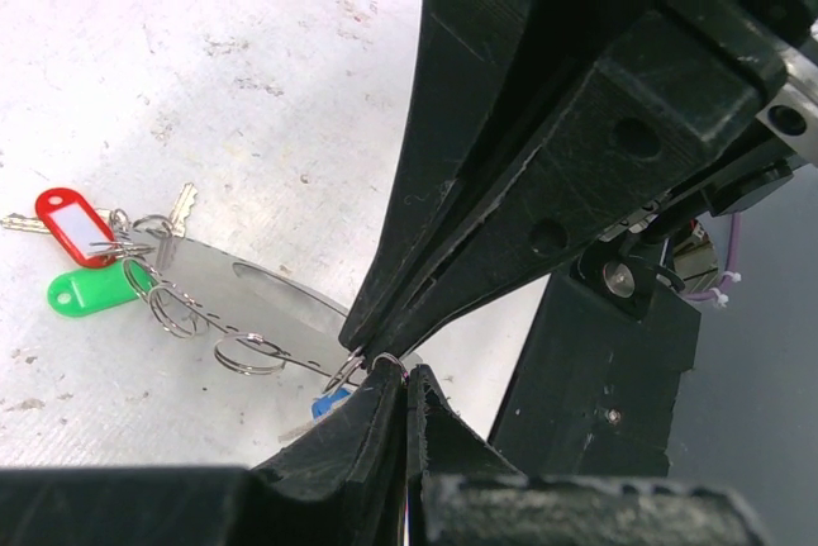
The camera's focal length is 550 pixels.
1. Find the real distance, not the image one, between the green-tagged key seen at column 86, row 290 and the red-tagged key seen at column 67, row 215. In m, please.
about 0.041 metres
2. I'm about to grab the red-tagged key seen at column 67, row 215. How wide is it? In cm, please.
about 2.2 centimetres
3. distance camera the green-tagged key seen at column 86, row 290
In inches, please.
about 10.2 inches
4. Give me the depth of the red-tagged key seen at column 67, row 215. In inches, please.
about 10.6 inches
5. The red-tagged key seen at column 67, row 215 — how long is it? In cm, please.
about 4.9 centimetres
